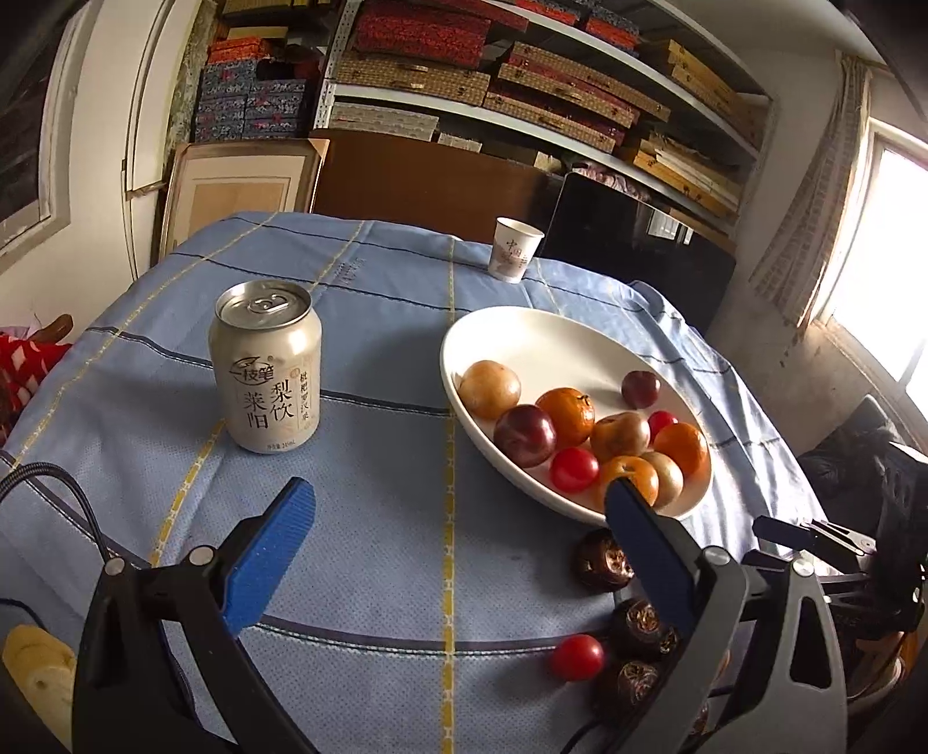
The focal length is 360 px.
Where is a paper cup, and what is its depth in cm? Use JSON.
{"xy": [515, 250], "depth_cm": 48.2}
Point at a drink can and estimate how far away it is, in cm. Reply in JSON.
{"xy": [267, 372], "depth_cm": 15.6}
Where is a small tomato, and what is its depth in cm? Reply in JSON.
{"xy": [577, 657], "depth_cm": 12.8}
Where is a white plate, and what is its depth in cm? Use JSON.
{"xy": [540, 343], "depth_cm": 36.3}
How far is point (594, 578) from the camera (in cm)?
17.2
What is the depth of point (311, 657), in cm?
11.7
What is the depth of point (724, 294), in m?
1.35
